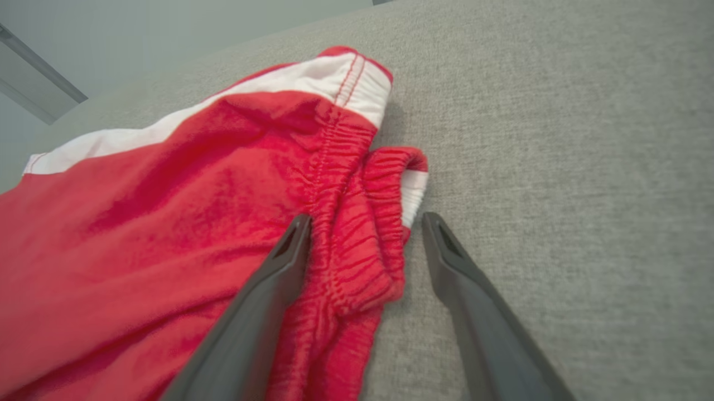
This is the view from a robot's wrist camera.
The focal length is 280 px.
- Which is at less depth: pixel (511,236) or pixel (269,99)?
= pixel (511,236)
- What's the additional depth of pixel (124,51) compared with pixel (478,114)? [metres] Roughly is fine. Leave out the unit.
= 0.58
- As seen in the photo, which lies farther from the camera: pixel (433,20) or pixel (656,178)?
= pixel (433,20)
- Find the depth of the gathered waistband at pixel (362,223). [metres] Roughly is fine. Leave out the unit.
= 0.09
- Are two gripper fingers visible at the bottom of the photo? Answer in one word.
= Yes
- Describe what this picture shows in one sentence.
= Two dark gripper fingers reach toward a crumpled red and white garment with a gathered edge, lying on a grey textured surface.
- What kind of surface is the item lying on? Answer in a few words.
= A grey fabric-like surface
